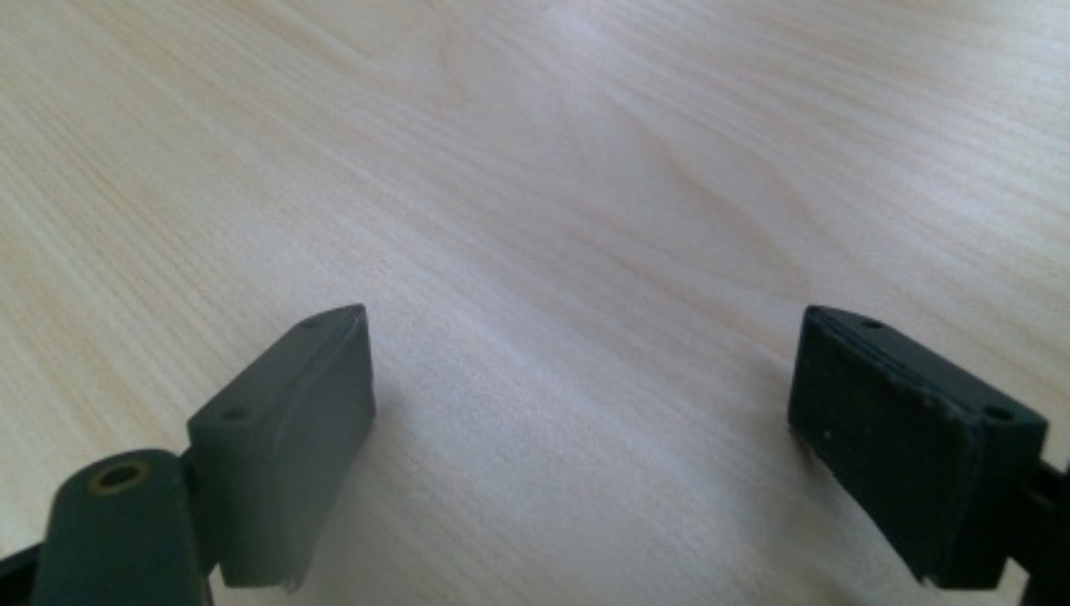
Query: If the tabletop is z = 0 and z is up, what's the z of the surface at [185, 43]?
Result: ~0.0 centimeters
